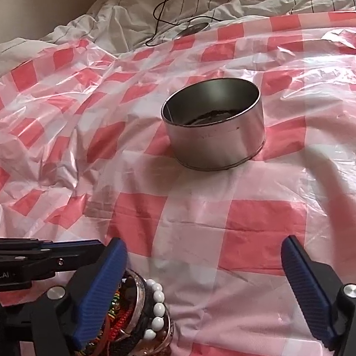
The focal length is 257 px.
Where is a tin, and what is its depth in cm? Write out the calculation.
Location: (219, 143)
Endpoints: (165, 131), (263, 117)
Apparent size = √((263 − 165)² + (131 − 117)²) = 99 px
True size ≈ 9.1 cm
Distance from the camera = focal length × true size / apparent size = 257 × 9.1 / 99 = 23.6 cm
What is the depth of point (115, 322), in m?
0.132
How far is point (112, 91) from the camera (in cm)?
43.9
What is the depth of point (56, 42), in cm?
50.8
